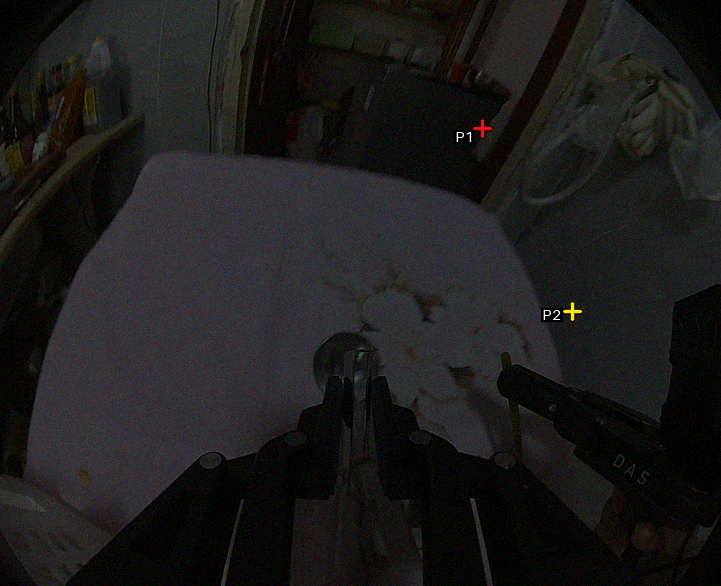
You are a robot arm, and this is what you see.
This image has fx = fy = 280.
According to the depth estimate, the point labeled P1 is 77.7 centimeters from the camera.
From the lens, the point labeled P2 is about 51.0 centimeters away.
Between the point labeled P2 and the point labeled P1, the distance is 73.2 centimeters.
